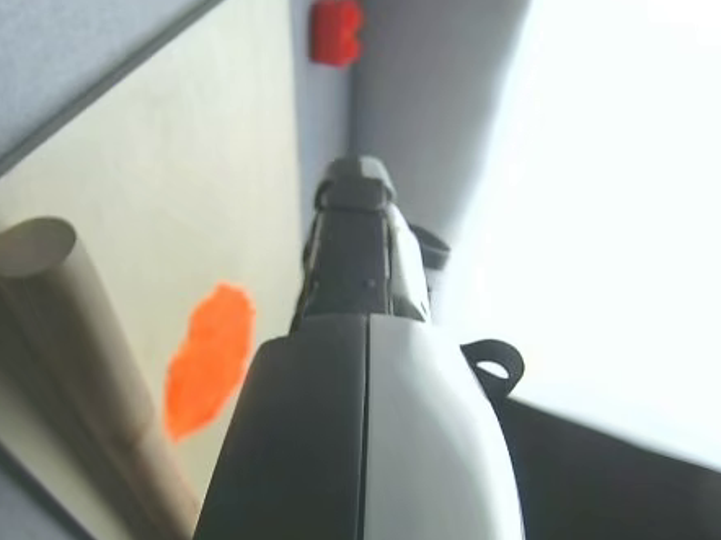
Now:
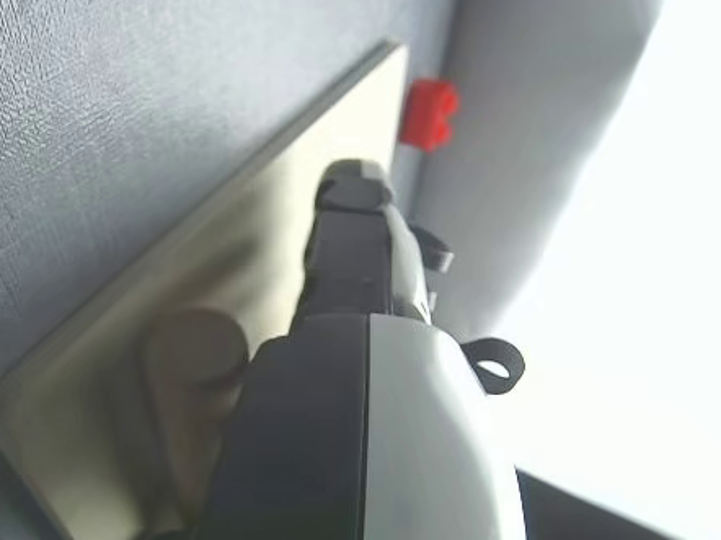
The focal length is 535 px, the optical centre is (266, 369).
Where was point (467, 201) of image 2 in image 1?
[399, 119]
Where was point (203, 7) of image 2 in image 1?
out of view
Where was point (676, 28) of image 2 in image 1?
out of view
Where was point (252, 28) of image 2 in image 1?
out of view
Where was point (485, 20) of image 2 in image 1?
out of view
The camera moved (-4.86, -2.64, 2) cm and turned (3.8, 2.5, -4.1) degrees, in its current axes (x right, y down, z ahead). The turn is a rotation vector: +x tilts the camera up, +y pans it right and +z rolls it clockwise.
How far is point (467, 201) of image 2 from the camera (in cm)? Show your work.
Same point in image 1: (399, 119)
Lens distortion: small
With the camera's turn undone = (399, 119) rotated by (-3.8, -2.5, 4.1) degrees = (387, 172)
Parallax in x = 387 - 467 = -80 px
Pixels from centre = 387 - 266 = 121 px
Depth = (focal length · move right - pixels from centre · move ahead) / parallax = (535 · (-4.86) - 121 · 2) / (-80) = (-2600.1 - 242) / (-80) = -2842.1 / (-80) = 35.5 cm
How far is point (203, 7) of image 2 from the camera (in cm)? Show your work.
Same point in image 1: out of view, so can't triangulate
Depth by eye ≈ 12.0 cm
